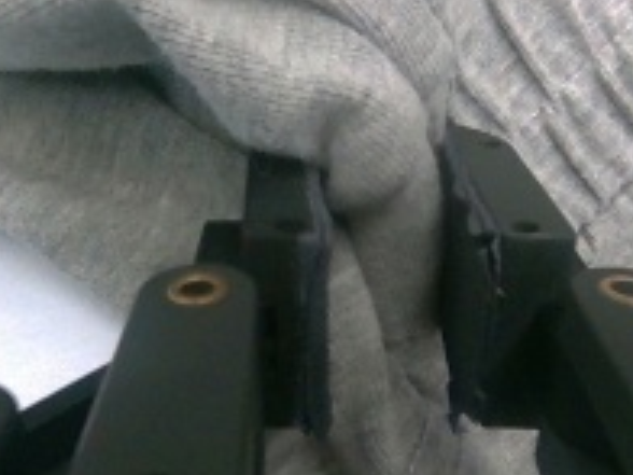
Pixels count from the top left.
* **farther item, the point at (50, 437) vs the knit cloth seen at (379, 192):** The knit cloth seen at (379, 192).
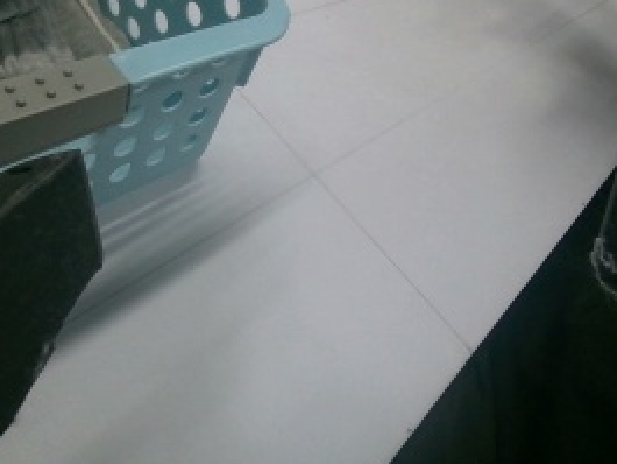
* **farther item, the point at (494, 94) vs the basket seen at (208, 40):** The point at (494, 94).
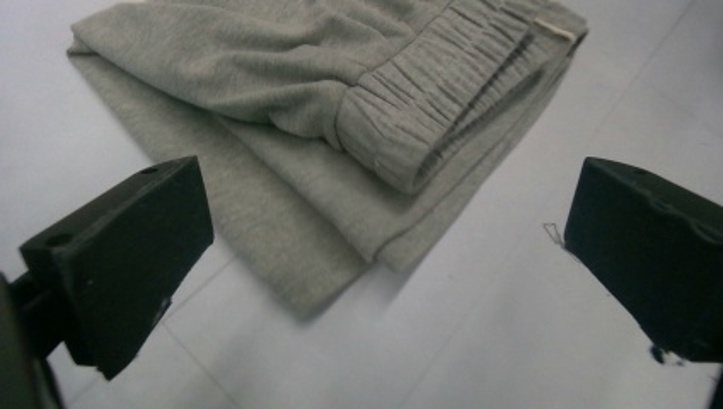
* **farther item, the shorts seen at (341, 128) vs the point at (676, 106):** The point at (676, 106).
